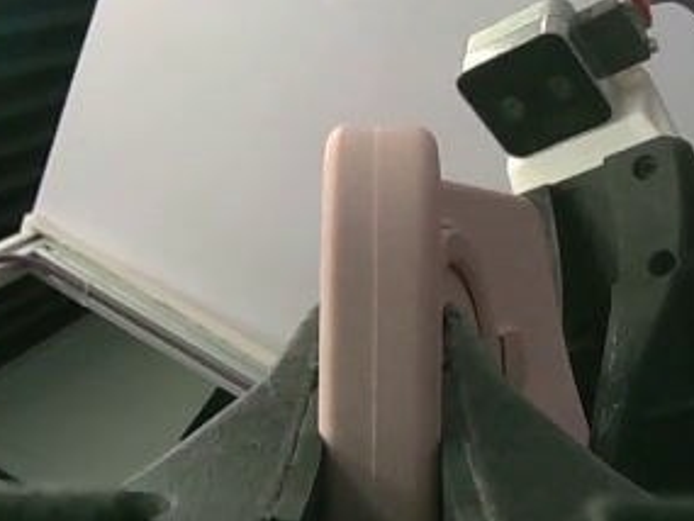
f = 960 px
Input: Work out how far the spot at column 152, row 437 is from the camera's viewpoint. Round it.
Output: 360cm
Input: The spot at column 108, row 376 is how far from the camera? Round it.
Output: 380cm
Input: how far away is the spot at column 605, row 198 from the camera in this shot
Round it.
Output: 29cm
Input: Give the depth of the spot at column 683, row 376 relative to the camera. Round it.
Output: 25cm
